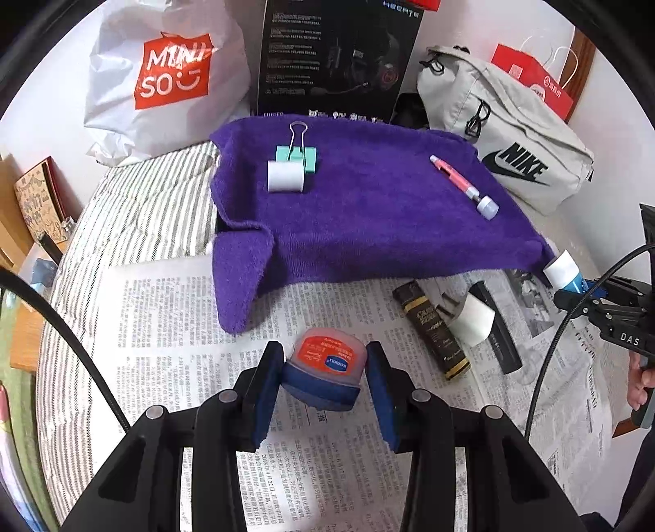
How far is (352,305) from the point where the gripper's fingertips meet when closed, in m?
0.052

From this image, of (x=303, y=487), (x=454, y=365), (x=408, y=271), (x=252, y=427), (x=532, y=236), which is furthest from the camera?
(x=532, y=236)

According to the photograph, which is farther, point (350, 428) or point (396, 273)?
point (396, 273)

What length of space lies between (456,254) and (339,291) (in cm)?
9.8

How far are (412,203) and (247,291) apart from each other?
0.191 m

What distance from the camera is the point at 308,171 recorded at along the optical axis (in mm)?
238

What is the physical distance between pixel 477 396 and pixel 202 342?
19.3cm

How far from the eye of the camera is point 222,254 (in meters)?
0.138

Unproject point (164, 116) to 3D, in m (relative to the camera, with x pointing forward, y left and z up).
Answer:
(0.194, 0.179, 0.189)

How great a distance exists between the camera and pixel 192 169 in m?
0.237

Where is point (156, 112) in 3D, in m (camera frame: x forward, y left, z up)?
(0.182, 0.185, 0.190)

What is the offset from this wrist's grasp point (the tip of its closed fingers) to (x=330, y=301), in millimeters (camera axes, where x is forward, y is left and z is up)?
(42, -5, 22)

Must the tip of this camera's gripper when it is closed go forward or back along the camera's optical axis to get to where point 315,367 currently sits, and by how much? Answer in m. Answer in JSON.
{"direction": "back", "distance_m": 0.027}

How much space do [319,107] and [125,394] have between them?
39.7cm

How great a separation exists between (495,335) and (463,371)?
0.047 metres

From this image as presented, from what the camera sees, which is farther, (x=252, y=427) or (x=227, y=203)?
(x=227, y=203)

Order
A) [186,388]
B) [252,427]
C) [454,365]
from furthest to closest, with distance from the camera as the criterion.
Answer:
[454,365] > [186,388] > [252,427]

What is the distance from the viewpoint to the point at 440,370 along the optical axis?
0.508 ft

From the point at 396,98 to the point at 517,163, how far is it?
0.220m

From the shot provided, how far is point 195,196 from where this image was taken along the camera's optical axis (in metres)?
0.212

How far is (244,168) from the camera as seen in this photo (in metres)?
0.210

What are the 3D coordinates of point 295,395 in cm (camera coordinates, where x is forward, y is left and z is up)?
(11.0, 1.3, -5.3)

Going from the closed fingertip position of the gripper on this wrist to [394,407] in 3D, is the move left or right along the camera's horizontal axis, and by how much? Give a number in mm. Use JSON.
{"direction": "right", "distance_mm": 23}

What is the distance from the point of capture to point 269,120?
246mm

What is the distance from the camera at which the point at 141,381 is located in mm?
119

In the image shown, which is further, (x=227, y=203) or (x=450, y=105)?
(x=450, y=105)

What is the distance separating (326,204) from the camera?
218 millimetres
